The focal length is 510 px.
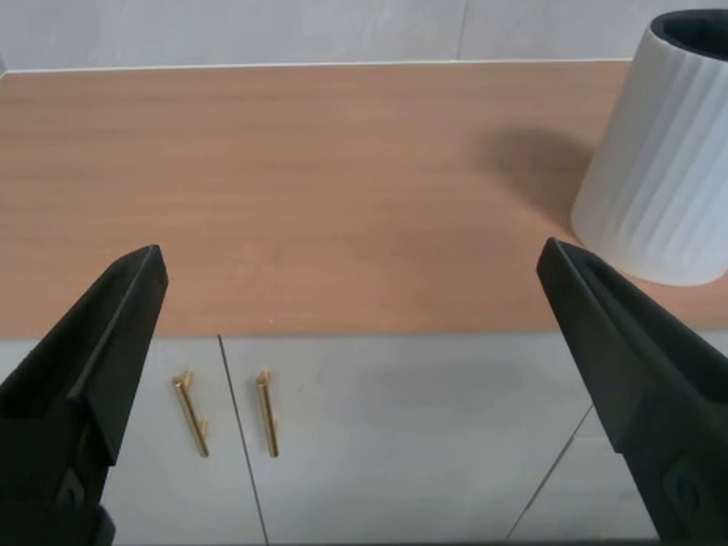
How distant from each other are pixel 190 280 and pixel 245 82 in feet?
1.620

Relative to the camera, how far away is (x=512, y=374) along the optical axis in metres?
0.537

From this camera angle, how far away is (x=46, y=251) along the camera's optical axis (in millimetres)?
486

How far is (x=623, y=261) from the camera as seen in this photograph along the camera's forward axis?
0.500 metres

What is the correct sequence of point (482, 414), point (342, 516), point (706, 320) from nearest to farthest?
point (706, 320) → point (482, 414) → point (342, 516)

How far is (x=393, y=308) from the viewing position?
45.5 cm

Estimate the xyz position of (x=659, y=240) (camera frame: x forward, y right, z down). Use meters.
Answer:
(0.473, 0.257, -0.028)

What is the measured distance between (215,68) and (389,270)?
59.3cm

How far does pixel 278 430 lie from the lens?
0.591 meters

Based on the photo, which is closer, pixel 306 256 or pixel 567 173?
pixel 306 256

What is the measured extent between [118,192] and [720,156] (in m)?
0.575

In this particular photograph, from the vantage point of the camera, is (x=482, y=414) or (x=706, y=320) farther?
(x=482, y=414)

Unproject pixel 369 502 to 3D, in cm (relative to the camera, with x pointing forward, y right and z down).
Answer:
(77.2, 0.6, 34.8)

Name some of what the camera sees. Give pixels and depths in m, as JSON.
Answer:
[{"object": "holder", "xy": [703, 143], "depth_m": 0.414}]

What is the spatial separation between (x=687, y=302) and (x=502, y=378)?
0.178 metres

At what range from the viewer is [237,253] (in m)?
0.498

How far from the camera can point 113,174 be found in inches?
23.53

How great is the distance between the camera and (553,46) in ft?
3.005
